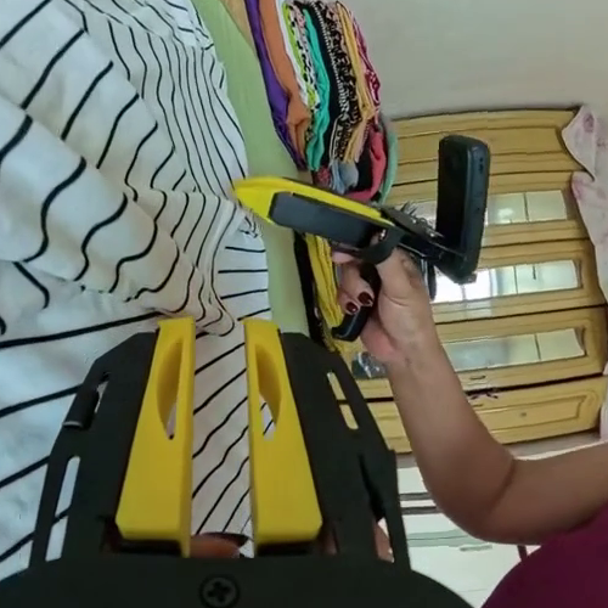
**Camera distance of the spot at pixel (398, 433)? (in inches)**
That's 85.2 in.

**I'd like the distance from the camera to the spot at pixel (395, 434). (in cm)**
Roughly 216.2 cm.

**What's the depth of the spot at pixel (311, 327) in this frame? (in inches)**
Maybe 32.5 in.

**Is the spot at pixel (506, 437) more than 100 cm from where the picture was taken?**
yes

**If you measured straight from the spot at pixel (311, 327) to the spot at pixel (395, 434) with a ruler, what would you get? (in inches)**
About 65.6 in.

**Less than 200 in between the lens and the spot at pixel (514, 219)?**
yes

